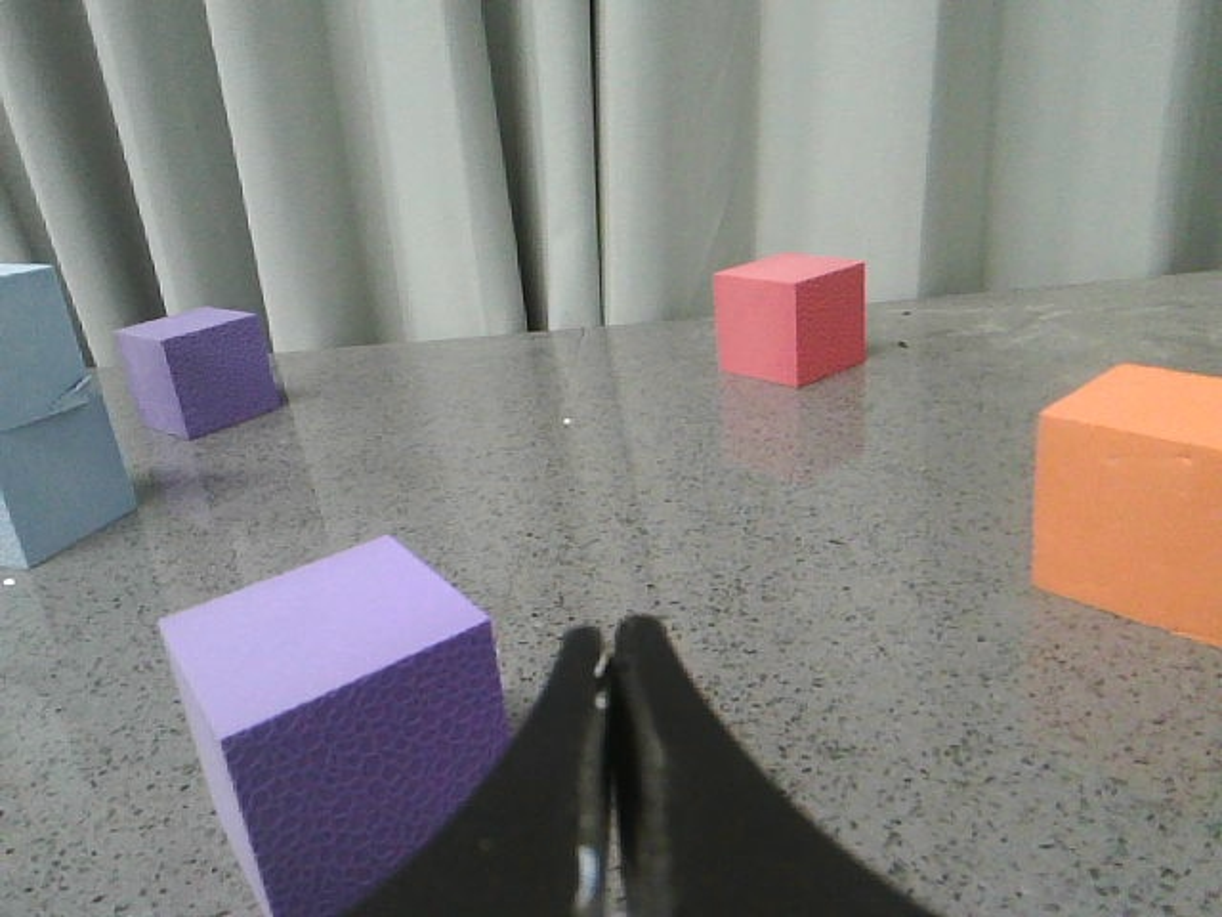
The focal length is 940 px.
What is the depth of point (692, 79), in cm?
65.8
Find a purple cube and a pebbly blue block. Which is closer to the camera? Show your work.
Purple cube: pixel (201, 381), depth ~ 54.3 cm
Pebbly blue block: pixel (65, 486), depth ~ 42.0 cm
Compare the depths: 42.0 < 54.3
Closer to the camera: pebbly blue block
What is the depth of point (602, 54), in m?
0.641
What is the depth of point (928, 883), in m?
0.210
